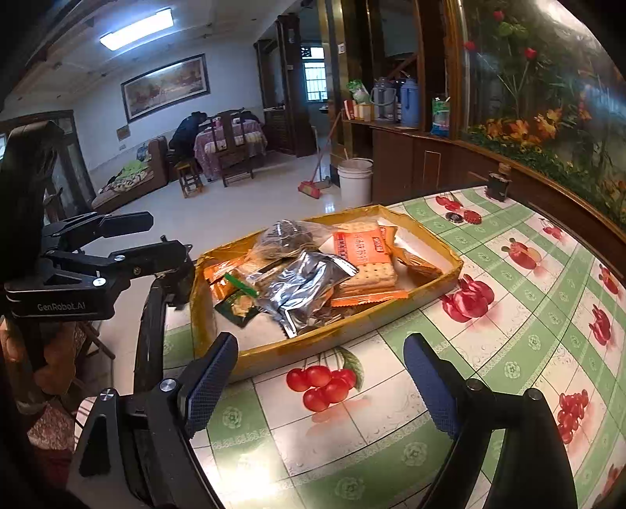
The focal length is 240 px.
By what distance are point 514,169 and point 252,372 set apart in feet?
4.425

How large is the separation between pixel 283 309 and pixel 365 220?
0.236 metres

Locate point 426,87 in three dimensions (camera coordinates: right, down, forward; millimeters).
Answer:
(665, -1135, 1069)

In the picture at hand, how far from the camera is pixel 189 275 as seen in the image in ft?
0.920

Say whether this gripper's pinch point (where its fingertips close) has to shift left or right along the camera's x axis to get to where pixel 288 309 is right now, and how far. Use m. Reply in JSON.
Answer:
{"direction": "left", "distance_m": 0.027}

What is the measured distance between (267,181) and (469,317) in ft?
9.525

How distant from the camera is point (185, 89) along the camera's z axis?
3120mm

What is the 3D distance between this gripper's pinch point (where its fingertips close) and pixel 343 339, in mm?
99

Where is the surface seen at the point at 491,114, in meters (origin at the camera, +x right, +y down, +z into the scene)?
(0.944, -0.850, 0.861)

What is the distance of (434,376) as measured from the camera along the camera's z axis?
0.078 metres

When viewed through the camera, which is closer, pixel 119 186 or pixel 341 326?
pixel 341 326

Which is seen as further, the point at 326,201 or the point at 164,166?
the point at 164,166

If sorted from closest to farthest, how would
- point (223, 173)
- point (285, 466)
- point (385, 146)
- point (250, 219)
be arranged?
point (285, 466)
point (385, 146)
point (250, 219)
point (223, 173)

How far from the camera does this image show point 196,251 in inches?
68.92

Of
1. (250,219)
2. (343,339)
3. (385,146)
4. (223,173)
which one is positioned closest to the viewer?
(343,339)

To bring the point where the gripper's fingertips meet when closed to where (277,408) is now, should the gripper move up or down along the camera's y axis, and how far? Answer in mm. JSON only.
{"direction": "down", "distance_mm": 85}

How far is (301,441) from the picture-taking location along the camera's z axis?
160mm

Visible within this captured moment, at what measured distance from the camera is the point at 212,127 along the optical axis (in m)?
2.369

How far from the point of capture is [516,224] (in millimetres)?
373

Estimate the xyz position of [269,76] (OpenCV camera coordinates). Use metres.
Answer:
(-0.951, -3.665, 3.421)

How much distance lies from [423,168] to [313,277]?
1436 mm

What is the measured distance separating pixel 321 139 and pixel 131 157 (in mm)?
3703

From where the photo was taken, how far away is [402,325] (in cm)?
24.1

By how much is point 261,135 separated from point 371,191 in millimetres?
1979

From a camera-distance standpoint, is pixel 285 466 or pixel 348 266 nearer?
pixel 285 466

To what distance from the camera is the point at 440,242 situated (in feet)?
0.890

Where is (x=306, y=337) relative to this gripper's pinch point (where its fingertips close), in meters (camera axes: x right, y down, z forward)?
(-0.011, 0.017, 0.058)
